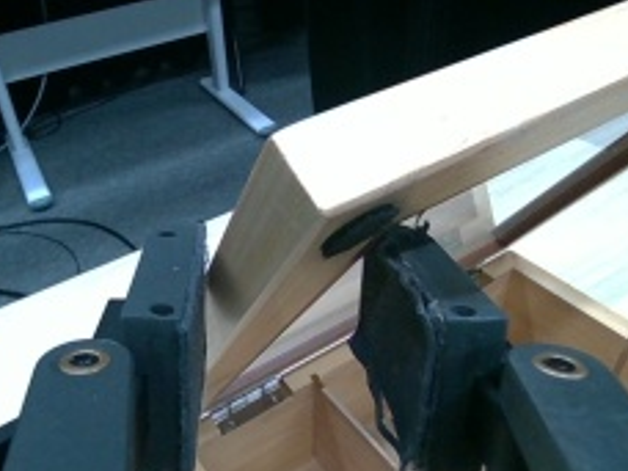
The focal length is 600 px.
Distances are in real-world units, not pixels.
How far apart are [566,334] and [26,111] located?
207.8 centimetres

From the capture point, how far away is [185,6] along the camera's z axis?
6.743 ft

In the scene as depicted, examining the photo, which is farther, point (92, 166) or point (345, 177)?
point (92, 166)

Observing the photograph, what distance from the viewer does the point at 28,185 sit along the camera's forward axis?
169.6 cm

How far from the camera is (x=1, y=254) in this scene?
60.46 inches

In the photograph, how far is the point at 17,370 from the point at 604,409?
15.86 inches

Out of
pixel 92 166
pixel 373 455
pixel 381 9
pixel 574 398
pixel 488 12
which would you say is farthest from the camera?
pixel 92 166

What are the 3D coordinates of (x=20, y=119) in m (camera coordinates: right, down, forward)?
(-1.023, -0.405, 1.972)

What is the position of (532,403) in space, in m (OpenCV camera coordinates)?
(0.023, 0.018, 0.068)

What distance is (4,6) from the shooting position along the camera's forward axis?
1732 millimetres

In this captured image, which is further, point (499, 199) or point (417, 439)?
point (499, 199)

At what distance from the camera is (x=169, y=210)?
170.2 centimetres

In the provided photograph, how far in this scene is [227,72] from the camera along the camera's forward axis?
221.1cm

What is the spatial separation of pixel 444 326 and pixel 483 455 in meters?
0.02

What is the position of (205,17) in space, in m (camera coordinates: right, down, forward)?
(-0.384, -0.762, 2.064)

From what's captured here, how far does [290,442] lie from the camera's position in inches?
11.99

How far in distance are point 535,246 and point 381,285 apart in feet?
1.38

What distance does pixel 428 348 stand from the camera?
79 mm

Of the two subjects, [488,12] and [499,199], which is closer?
[499,199]

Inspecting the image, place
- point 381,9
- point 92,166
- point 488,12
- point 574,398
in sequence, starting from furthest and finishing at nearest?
1. point 92,166
2. point 381,9
3. point 488,12
4. point 574,398

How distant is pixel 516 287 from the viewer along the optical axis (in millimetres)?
348

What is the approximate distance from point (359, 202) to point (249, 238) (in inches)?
0.88
